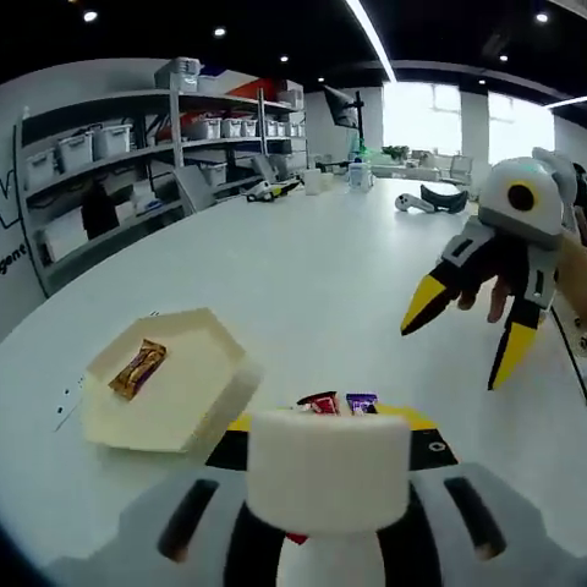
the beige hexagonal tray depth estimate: 231 mm
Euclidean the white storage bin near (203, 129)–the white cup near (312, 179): 1959 mm
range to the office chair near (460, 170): 3778 mm
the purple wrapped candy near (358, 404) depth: 204 mm
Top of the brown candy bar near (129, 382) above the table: 25 mm
